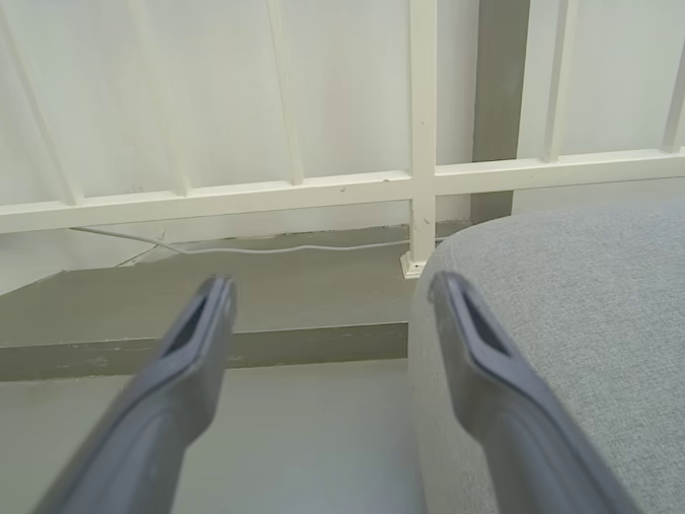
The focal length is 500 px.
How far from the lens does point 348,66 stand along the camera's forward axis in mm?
908

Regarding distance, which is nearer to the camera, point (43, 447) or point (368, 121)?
point (43, 447)

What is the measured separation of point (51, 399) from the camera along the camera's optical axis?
2.516ft

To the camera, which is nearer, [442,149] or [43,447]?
[43,447]

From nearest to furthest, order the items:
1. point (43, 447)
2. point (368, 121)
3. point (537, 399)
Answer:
point (537, 399) → point (43, 447) → point (368, 121)

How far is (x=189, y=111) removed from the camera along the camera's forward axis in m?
0.957

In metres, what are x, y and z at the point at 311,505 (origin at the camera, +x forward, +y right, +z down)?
(0.586, -0.036, 0.295)

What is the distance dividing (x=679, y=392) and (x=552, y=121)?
572 mm

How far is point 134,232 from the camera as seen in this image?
3.232ft

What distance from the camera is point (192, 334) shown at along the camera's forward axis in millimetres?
90

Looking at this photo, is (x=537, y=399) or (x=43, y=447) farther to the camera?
(x=43, y=447)

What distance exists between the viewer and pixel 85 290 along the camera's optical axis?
3.011ft

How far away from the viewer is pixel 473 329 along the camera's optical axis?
0.299ft

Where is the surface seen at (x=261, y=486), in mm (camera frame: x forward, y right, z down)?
(612, -100, 285)

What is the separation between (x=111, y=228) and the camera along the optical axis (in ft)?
3.160

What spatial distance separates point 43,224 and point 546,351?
0.815 m

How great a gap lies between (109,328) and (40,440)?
0.190 meters

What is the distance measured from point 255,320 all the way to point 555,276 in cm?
51.5

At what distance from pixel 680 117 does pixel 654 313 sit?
576 mm

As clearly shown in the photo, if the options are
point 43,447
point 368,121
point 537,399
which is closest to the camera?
point 537,399

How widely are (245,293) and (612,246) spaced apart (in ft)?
1.979

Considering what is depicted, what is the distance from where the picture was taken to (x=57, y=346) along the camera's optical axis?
2.545 ft

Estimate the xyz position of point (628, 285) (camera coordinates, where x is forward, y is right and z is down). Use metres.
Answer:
(0.344, 0.194, 0.019)
